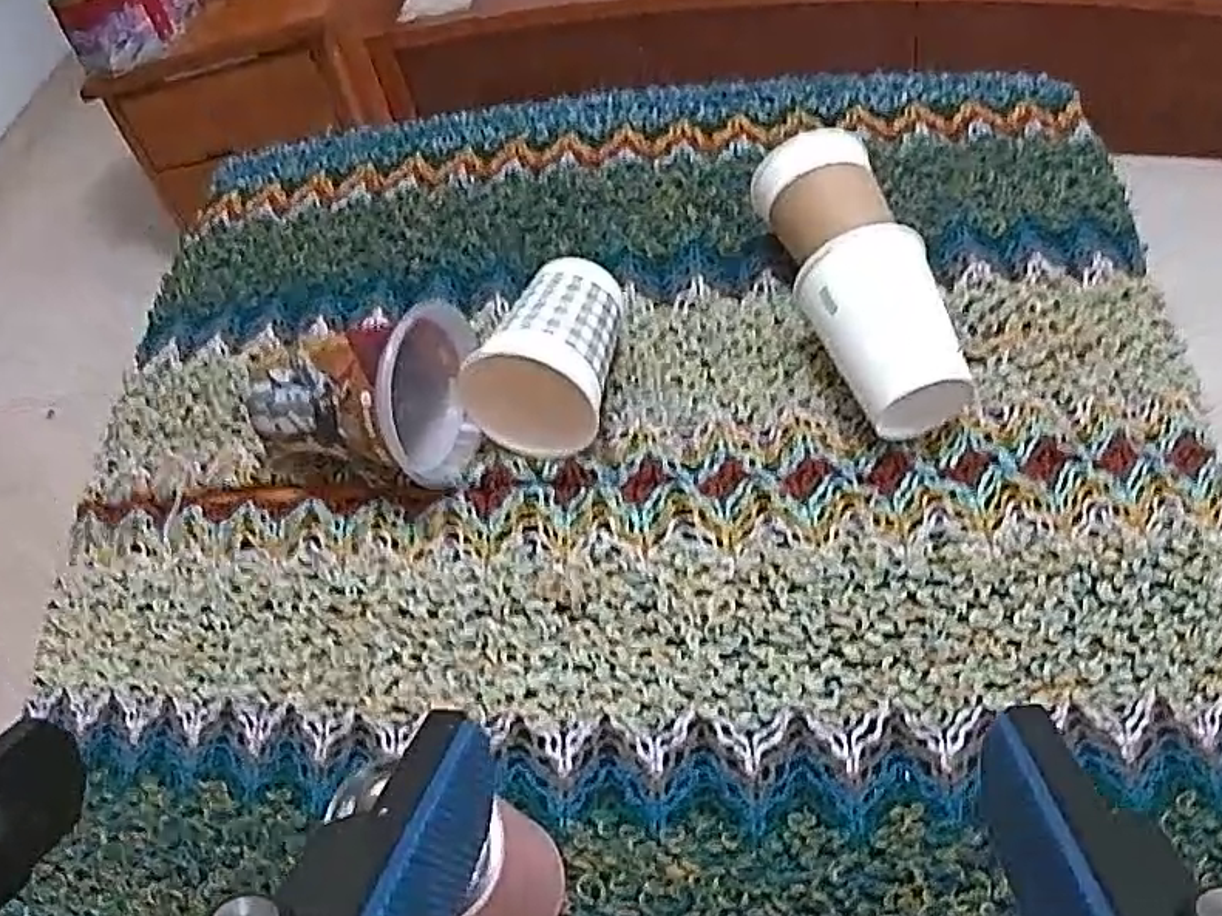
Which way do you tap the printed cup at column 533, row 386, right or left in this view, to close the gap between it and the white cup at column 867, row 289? right
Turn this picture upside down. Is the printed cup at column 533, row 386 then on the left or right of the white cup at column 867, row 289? right
